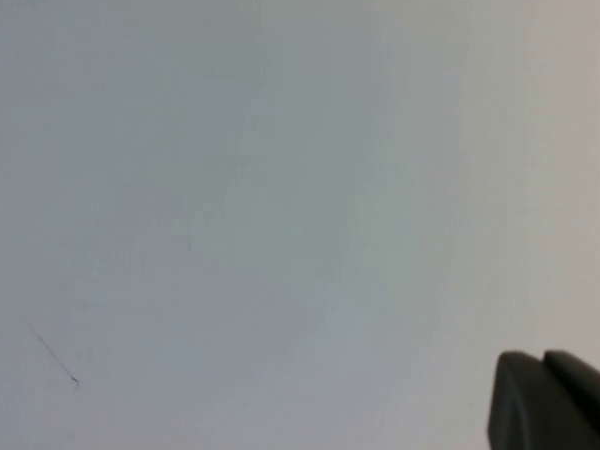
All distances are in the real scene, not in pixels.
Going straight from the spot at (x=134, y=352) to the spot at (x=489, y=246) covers 331 mm.
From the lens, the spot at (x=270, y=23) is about 528 mm away.
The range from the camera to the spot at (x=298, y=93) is 533 mm.
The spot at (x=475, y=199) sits 541 mm from the camera.
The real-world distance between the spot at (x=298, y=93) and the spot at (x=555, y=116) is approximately 225 mm.
